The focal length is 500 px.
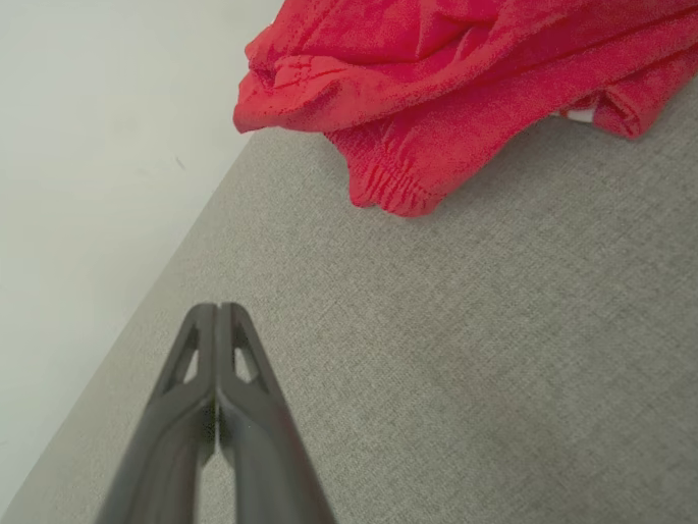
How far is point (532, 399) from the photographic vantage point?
0.165 meters

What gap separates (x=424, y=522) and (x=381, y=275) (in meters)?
0.096

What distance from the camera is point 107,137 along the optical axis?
1.672ft

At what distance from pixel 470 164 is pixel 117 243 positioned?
512 millimetres

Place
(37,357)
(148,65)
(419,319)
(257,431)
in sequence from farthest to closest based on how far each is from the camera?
(37,357) > (148,65) > (419,319) > (257,431)

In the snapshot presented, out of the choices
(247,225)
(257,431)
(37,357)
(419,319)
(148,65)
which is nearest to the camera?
(257,431)

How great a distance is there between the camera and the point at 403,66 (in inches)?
7.39

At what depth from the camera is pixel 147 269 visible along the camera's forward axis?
0.609 meters

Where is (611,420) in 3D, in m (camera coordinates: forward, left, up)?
(0.150, -0.069, -0.042)

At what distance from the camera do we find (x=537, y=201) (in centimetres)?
19.0

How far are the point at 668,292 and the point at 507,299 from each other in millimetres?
44

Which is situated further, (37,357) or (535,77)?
(37,357)

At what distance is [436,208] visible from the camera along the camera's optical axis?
0.712 ft

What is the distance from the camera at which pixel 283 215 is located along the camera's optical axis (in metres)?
0.305

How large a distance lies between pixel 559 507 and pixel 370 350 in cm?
8.5

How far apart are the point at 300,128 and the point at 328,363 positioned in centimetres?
10.1

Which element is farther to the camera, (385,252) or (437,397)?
(385,252)

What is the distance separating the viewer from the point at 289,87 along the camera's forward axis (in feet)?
0.624

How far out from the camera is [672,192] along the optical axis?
163 millimetres

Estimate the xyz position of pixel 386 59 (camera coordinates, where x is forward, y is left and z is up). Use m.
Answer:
(0.191, -0.013, 0.074)

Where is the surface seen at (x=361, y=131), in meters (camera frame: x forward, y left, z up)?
(0.205, -0.004, 0.052)

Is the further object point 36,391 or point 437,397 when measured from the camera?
point 36,391

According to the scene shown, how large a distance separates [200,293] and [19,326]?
381mm
